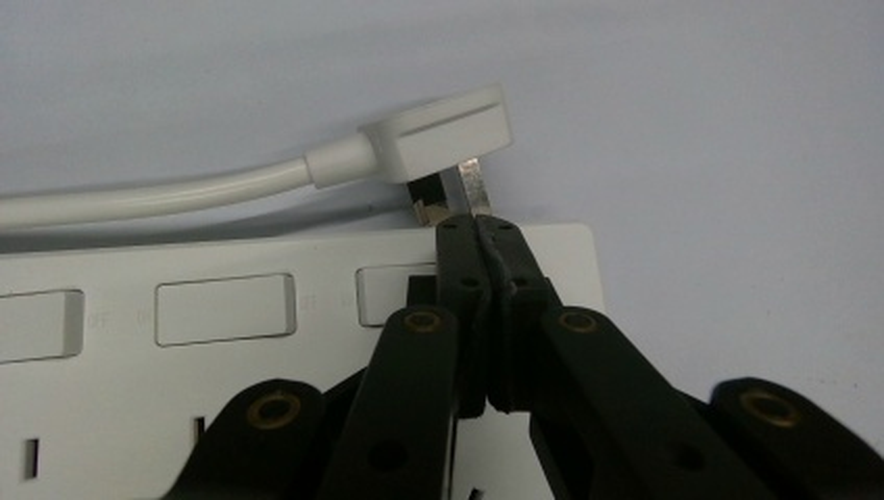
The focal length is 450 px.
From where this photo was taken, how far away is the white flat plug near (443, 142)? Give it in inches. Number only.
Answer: 4.3
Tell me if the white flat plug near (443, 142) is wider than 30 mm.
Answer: No
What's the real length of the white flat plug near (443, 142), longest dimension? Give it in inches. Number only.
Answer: 2.0
